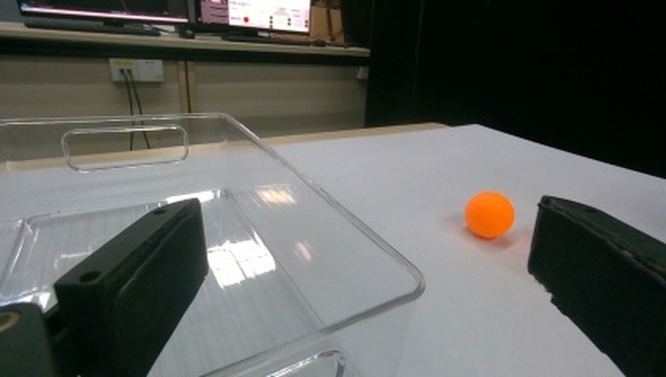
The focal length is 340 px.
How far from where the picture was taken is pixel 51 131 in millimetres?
241

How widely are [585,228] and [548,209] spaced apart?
1.1cm

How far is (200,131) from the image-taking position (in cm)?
29.5

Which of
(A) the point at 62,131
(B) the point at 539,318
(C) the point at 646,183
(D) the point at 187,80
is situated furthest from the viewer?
(D) the point at 187,80

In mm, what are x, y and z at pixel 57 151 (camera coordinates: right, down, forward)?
(-205, -28, 251)

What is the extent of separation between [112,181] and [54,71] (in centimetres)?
124.5

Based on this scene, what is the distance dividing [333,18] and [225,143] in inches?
78.49

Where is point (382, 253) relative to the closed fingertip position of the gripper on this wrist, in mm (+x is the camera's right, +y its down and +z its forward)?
(10, 18, 20)

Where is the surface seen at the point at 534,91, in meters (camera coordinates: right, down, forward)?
(0.598, -0.287, 1.004)

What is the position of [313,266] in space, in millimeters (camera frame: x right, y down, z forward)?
(-11, 43, 191)

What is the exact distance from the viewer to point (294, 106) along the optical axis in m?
1.706

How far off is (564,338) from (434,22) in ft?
4.625

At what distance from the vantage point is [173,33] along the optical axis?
148.1 cm

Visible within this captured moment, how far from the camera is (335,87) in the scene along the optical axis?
1.791 metres

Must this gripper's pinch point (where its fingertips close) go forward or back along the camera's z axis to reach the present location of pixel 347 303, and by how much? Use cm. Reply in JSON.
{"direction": "forward", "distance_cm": 5.1}

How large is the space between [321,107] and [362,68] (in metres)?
0.305

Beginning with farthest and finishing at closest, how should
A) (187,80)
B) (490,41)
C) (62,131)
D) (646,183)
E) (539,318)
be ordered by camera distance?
1. (187,80)
2. (490,41)
3. (646,183)
4. (62,131)
5. (539,318)

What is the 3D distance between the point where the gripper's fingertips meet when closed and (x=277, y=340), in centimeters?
10.9

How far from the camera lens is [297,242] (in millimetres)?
205

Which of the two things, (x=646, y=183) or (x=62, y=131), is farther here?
(x=646, y=183)

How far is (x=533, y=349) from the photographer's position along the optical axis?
0.195m

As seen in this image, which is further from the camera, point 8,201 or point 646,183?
point 646,183

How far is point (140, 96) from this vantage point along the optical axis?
1.331 meters

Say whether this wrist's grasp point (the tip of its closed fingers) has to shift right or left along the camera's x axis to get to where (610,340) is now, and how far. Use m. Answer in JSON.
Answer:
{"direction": "right", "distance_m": 0.042}

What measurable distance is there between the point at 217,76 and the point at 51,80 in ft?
1.871

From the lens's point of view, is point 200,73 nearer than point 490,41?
No

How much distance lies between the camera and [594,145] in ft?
2.862
